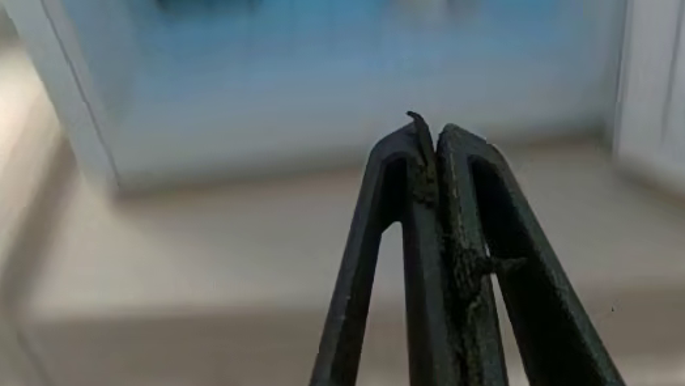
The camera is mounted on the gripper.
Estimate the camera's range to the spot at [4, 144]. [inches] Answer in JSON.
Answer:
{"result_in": 25.8}
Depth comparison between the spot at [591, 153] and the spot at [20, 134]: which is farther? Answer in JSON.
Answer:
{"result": "spot at [20, 134]"}
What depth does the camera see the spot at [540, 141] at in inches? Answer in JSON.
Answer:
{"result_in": 22.4}
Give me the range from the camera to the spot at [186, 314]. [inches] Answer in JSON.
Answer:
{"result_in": 20.3}
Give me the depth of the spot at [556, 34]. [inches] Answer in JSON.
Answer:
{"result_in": 22.3}
